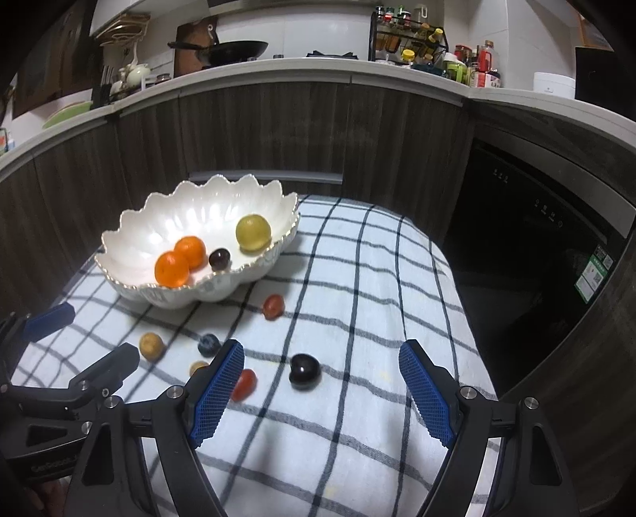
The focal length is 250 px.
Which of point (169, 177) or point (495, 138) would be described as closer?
point (495, 138)

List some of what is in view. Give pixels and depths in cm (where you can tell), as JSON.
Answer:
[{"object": "white scalloped bowl", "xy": [199, 296], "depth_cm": 20.4}, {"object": "dark plum", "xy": [304, 370], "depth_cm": 17.9}, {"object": "checked cloth", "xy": [358, 278], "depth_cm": 29.1}, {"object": "black appliance", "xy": [537, 259]}]

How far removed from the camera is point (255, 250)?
31.0 centimetres

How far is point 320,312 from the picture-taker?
0.822 ft

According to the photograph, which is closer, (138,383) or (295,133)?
(138,383)

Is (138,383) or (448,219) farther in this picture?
(448,219)

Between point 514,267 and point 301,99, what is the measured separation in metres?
0.725

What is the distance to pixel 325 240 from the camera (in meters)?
0.356

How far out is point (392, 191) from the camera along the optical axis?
765mm

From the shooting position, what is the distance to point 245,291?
0.888 feet

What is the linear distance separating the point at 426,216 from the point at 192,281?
2.593 feet

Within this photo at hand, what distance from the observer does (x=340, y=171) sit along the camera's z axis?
0.745 meters

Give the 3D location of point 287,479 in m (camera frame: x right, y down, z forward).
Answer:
(-0.024, 0.142, 0.126)

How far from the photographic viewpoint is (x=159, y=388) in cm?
16.8

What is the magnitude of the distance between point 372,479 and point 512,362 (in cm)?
45.1

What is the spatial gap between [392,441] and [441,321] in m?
0.141

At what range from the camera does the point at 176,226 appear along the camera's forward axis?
35.2cm

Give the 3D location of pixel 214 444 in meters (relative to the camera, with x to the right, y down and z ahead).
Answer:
(-0.081, 0.128, 0.140)
